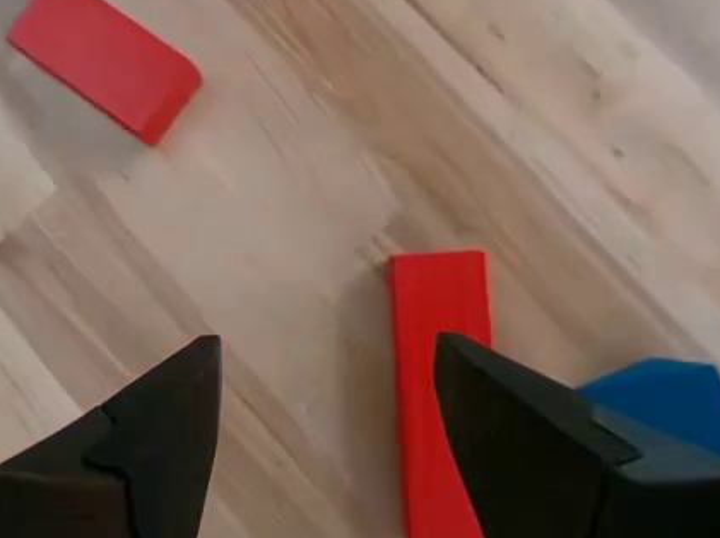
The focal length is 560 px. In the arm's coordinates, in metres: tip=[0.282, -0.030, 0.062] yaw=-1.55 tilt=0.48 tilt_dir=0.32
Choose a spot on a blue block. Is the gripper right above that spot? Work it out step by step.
Blue block: at (674, 407)
Spot straight below the gripper: (350, 339)
Offset right in the image: about 0.090 m
Offset up in the image: about -0.018 m
Image right, in the arm's axes = (cos(yaw), sin(yaw)) = (cos(-1.55), sin(-1.55)) = (0.021, -1.000)
Image up, in the arm's axes = (-sin(yaw), cos(yaw)) = (1.000, 0.021)
Move = offset right * image right + offset up * image up = 0.090 * (0.021, -1.000) + (-0.018) * (1.000, 0.021) = (-0.016, -0.090) m
Goal = tip + move = (0.282, -0.030) + (-0.016, -0.090) = (0.266, -0.120) m
Length of the move = sqrt((-0.016)^2 + (-0.090)^2) = 0.091 m
Lined up (within 0.02 m)? 0.091 >= 0.02, so no
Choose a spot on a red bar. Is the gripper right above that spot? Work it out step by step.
Red bar: at (418, 393)
Spot straight below the gripper: (350, 339)
Offset right in the image: about 0.020 m
Offset up in the image: about -0.014 m
Image right, in the arm's axes = (cos(yaw), sin(yaw)) = (cos(-1.55), sin(-1.55)) = (0.021, -1.000)
Image up, in the arm's axes = (-sin(yaw), cos(yaw)) = (1.000, 0.021)
Move = offset right * image right + offset up * image up = 0.020 * (0.021, -1.000) + (-0.014) * (1.000, 0.021) = (-0.014, -0.020) m
Goal = tip + move = (0.282, -0.030) + (-0.014, -0.020) = (0.268, -0.050) m
Length of the move = sqrt((-0.014)^2 + (-0.020)^2) = 0.024 m
Lined up (within 0.02 m)? 0.024 >= 0.02, so no
